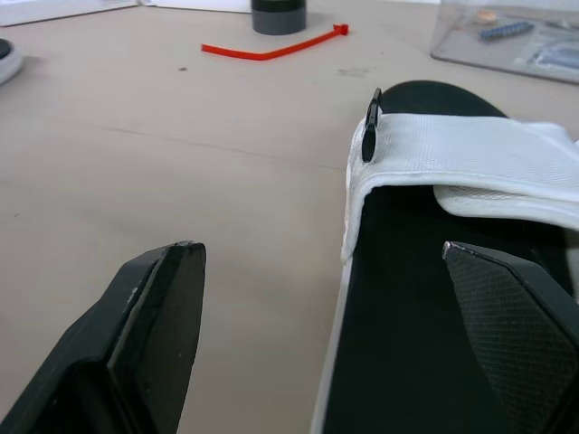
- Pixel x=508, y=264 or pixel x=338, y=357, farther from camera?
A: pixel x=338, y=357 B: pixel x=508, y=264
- A: pixel x=338, y=357
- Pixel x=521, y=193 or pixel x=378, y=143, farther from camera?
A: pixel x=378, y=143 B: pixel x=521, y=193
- A: pixel x=378, y=143
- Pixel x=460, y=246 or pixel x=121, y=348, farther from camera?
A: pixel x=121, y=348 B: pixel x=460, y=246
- B: pixel x=460, y=246
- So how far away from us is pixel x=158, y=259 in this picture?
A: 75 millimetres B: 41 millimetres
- A: 75 millimetres
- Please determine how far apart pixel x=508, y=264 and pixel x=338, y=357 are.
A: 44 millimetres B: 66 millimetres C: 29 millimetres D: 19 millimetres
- B: 66 millimetres
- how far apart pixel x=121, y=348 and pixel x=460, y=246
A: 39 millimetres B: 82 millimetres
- B: 82 millimetres
